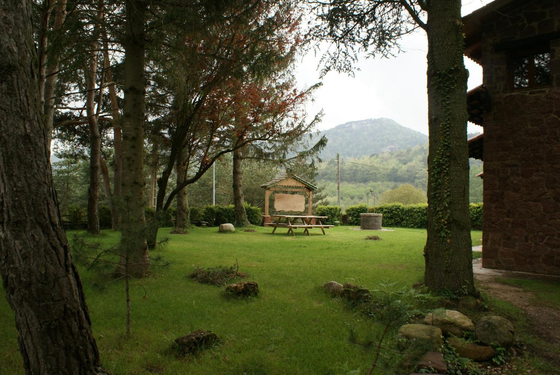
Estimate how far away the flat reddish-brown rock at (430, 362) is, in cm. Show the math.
Edge pixels: (417, 363), (446, 363)
Real size: about 23.2 cm
Size in the image = 446 - 417 = 29 px
Focal length: about 330 px
Distance from the camera = focal length * real size / size in the image = 330 * 23.2 / 29 = 264.0 cm
